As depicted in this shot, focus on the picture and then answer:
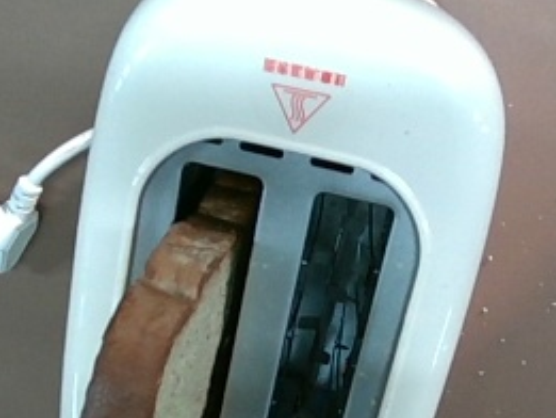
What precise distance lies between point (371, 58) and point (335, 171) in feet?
0.114

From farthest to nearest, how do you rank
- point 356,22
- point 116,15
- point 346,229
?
point 116,15, point 346,229, point 356,22

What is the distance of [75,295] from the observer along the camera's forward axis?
27.3 centimetres

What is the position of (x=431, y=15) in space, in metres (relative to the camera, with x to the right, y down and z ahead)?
(0.045, -0.056, 0.250)

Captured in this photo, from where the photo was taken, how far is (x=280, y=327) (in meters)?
0.269

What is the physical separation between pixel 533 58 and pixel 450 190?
173 mm

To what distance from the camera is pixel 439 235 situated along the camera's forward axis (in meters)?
0.252

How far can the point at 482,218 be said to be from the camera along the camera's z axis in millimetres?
255

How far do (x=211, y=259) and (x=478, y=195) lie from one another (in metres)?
0.082

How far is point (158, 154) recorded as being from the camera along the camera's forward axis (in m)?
0.253

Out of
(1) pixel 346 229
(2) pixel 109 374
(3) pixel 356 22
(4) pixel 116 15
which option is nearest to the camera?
(2) pixel 109 374

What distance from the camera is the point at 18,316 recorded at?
0.450 m

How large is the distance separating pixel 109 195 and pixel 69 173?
0.575ft

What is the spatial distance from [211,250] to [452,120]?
3.14 inches

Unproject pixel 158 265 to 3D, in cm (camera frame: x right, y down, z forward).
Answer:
(-3.3, 1.6, 23.2)

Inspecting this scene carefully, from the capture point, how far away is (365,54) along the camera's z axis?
0.241 metres

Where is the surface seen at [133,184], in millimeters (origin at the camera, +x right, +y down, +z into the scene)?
(-44, -7, 256)

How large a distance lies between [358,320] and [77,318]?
0.092 m

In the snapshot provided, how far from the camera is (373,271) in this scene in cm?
26.4

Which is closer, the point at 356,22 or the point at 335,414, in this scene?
the point at 356,22

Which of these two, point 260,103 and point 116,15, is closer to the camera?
point 260,103

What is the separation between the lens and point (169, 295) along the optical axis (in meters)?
0.223
